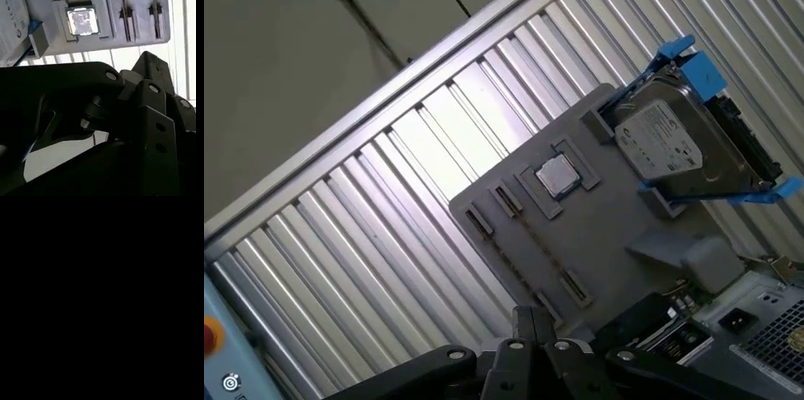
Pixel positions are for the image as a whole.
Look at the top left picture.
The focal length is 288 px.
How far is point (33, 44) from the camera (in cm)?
33.9
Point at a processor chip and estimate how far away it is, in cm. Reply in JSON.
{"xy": [81, 20], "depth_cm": 34.7}
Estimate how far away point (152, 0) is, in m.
0.34
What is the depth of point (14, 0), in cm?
31.8
